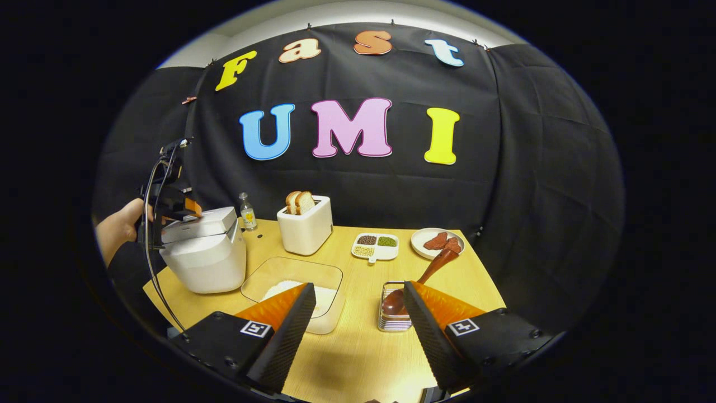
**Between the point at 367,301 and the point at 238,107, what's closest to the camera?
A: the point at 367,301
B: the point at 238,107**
A: the point at 367,301

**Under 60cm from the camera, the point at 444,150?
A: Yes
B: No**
B: No

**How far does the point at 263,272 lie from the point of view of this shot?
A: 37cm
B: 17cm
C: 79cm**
A: 37cm

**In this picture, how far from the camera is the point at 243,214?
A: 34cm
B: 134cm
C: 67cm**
C: 67cm

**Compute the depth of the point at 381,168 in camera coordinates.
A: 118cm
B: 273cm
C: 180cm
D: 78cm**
D: 78cm

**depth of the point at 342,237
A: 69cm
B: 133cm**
A: 69cm

